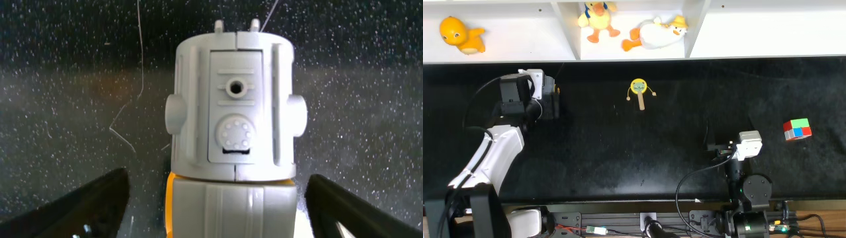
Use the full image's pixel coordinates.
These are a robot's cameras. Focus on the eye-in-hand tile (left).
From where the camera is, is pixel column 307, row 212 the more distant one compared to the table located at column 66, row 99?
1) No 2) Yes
1) No

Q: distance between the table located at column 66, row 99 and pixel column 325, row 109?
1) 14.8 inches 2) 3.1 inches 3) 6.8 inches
3) 6.8 inches

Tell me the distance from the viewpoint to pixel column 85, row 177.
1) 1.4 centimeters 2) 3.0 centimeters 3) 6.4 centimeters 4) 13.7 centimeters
4) 13.7 centimeters

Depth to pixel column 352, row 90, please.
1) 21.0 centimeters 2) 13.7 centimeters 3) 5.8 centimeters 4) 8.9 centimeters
2) 13.7 centimeters

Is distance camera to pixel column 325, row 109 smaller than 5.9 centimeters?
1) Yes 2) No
2) No

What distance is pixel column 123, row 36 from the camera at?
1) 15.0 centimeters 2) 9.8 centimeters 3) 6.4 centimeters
1) 15.0 centimeters

